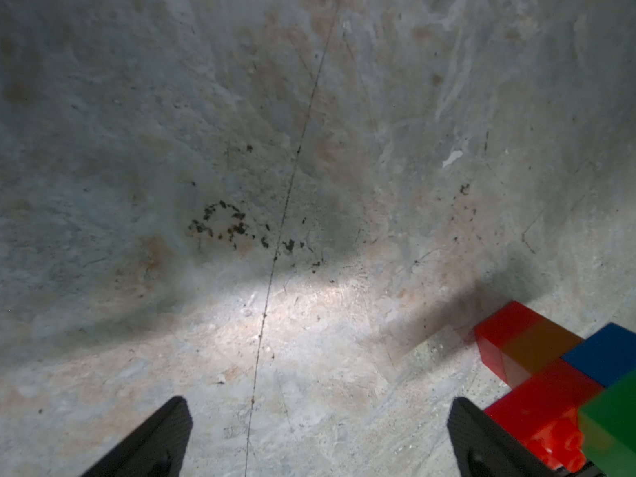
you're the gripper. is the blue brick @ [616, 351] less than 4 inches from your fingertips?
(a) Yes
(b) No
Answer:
b
